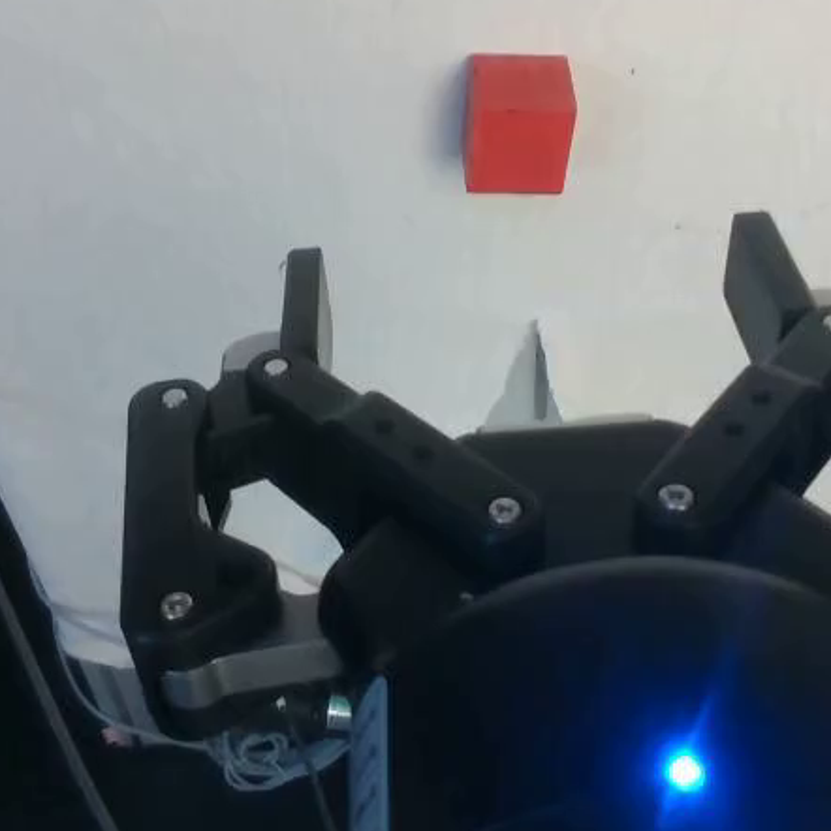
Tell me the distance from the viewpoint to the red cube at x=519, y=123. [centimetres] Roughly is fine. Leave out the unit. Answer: 54
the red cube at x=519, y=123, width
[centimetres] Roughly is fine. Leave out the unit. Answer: 5
